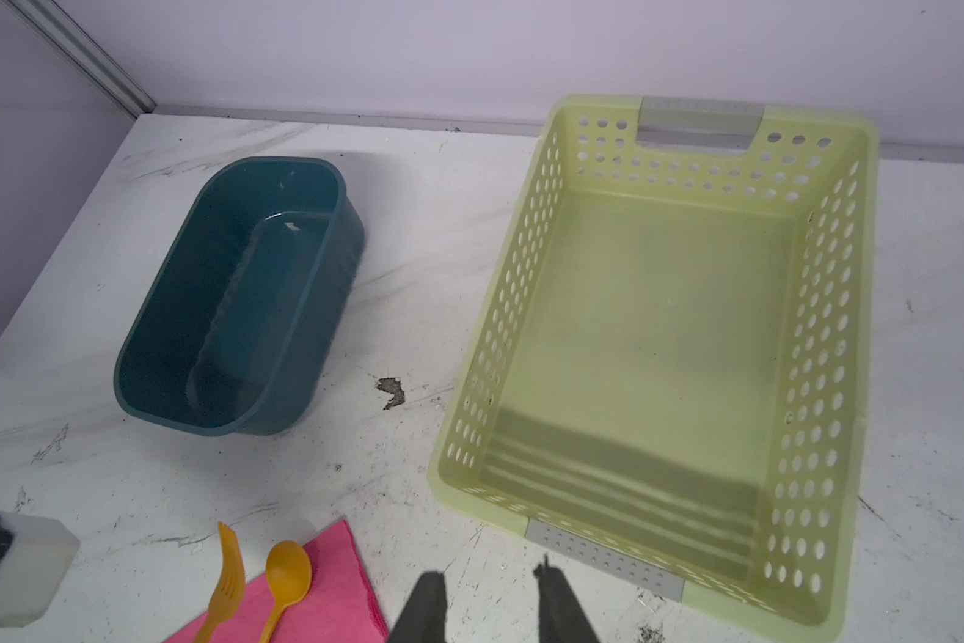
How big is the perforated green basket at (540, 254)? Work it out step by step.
Real size ≈ 29.3 cm
Opposite edges: (633, 583), (684, 102)
Size in the image = √((684 - 633)² + (583 - 102)²) = 484 px
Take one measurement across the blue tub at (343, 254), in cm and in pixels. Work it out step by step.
Real size ≈ 16.9 cm
Opposite edges: (162, 264), (337, 326)
Size in the image = √((337 - 162)² + (326 - 264)²) = 186 px
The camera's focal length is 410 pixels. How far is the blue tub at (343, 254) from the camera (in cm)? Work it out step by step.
Distance = focal length · real size / size in the image = 410 · 16.9 / 186 = 37.3 cm
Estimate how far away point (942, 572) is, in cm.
24.3
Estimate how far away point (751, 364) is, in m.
0.300
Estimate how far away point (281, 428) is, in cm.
35.1
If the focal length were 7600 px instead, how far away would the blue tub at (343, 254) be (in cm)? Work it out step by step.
Distance = focal length · real size / size in the image = 7600 · 16.9 / 186 = 690.5 cm
